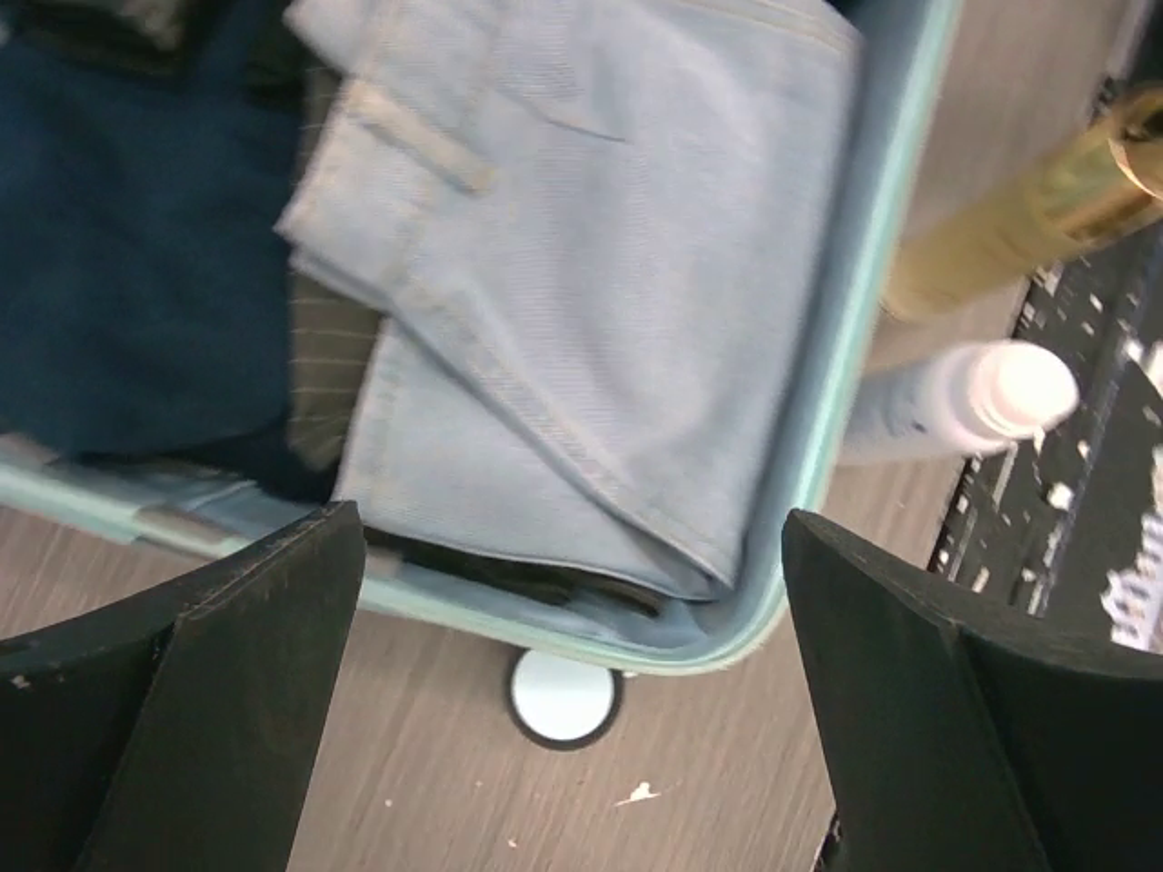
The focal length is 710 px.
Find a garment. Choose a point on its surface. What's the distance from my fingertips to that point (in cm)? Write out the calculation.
Where the fingertips would meet: at (571, 520), depth ≈ 14.9 cm
Garment: at (575, 191), depth ≈ 28.9 cm
Forward = object depth − fingertip depth = 28.9 − 14.9 = 14.0 cm
Right of the fingertips ≈ -0.1 cm
Down from the fingertips ≈ -11.8 cm
Straight-line distance = √(forward² + right² + down²) = √(14.0² + (-0.1)² + (-11.8)²) = 18.3 cm
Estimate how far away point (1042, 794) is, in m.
0.067
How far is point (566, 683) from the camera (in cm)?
31.4
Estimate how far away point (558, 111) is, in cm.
28.7
